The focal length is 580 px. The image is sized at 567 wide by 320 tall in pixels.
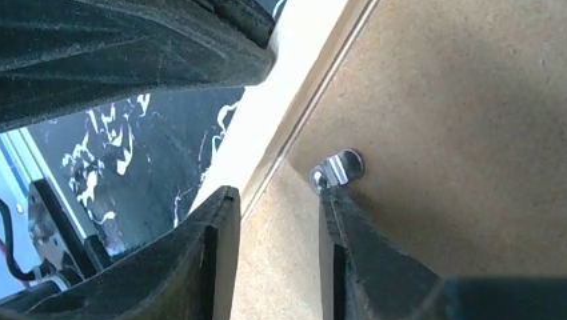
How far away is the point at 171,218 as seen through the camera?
0.26m

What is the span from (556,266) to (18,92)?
0.12 meters

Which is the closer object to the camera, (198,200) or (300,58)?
(300,58)

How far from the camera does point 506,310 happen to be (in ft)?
0.11

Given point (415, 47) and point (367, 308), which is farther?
point (415, 47)

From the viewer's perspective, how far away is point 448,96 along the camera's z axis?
11.8 cm

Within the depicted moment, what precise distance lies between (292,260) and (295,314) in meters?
0.02

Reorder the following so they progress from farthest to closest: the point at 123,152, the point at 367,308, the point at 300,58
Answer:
the point at 123,152, the point at 300,58, the point at 367,308

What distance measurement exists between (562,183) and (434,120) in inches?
1.14

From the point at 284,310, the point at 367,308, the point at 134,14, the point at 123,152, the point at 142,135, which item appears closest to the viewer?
the point at 367,308

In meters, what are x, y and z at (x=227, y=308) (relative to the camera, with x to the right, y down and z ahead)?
(-0.012, 0.032, 0.129)

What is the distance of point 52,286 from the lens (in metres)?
0.38

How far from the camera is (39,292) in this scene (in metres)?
0.37

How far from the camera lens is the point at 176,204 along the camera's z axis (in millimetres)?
254

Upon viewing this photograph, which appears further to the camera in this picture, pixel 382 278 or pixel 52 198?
pixel 52 198

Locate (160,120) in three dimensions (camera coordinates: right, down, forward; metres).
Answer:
(-0.051, -0.017, 0.245)

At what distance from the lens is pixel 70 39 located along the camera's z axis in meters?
0.11

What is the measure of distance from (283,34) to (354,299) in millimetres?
77

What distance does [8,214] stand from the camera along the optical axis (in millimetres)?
454

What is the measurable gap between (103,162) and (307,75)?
20.0 centimetres

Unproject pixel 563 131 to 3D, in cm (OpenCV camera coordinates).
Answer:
(5.0, -0.5, 10.1)

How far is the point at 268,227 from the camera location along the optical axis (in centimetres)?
18.3

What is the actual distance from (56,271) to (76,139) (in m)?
0.11
